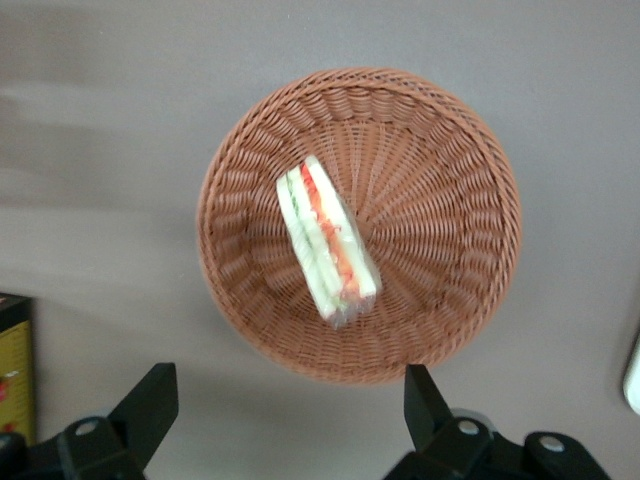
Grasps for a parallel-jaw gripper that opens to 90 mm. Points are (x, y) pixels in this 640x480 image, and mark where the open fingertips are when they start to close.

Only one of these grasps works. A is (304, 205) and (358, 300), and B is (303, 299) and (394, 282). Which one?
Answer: B

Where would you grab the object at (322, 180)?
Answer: [[283, 277], [381, 229]]

